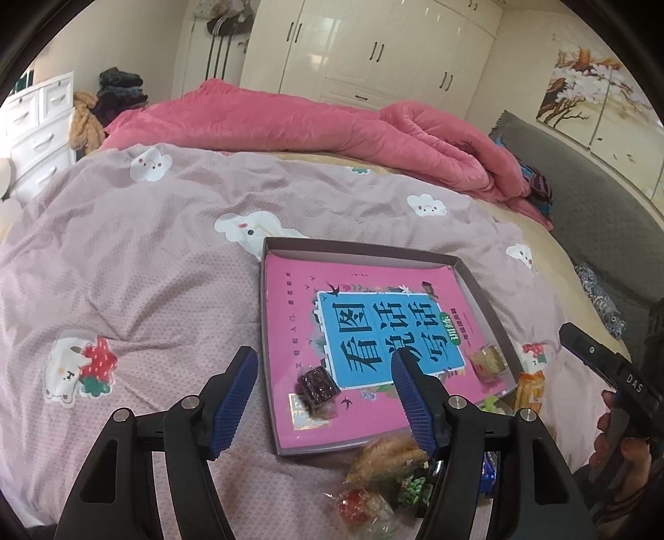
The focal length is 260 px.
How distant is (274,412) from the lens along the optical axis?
179mm

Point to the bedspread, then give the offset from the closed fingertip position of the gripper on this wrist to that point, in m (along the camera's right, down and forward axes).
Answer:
(124, 270), offset (-0.225, -0.050, 0.089)

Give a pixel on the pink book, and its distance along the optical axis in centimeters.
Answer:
(290,286), 28.3 centimeters

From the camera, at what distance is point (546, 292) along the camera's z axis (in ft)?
1.44

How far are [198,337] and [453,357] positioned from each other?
0.925ft

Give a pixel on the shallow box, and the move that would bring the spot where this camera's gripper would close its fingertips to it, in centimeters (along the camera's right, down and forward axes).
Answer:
(361, 252), offset (4.6, -7.7, 20.5)

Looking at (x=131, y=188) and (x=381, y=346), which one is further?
(x=131, y=188)

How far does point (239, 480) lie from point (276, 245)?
0.25 metres

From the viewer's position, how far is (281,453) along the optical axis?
5.66 inches

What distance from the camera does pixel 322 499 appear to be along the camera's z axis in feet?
0.47

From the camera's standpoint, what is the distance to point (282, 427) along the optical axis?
181 mm

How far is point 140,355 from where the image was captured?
183 mm

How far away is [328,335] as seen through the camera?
256 mm

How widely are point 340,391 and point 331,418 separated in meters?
0.03

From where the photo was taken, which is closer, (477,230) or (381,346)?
(381,346)

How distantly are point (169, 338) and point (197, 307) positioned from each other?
0.146ft

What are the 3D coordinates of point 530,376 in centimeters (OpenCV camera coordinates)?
(23.3, 10.6, 21.1)

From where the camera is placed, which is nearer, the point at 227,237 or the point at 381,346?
the point at 381,346

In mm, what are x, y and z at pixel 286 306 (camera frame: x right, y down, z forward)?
(-42, 23, 264)

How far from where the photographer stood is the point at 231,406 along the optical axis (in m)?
0.08

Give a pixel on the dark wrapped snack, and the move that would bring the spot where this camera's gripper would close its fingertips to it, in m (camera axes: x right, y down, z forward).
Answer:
(317, 387), offset (-0.007, 0.046, 0.060)
